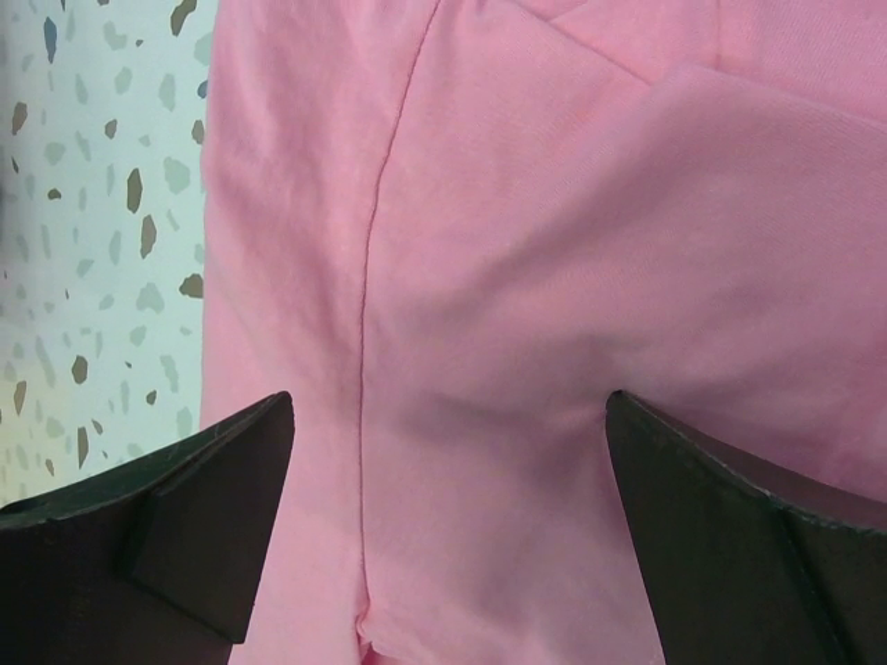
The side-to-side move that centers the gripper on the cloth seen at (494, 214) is 0.013 metres right.
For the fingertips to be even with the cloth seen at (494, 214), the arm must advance 0.053 metres.
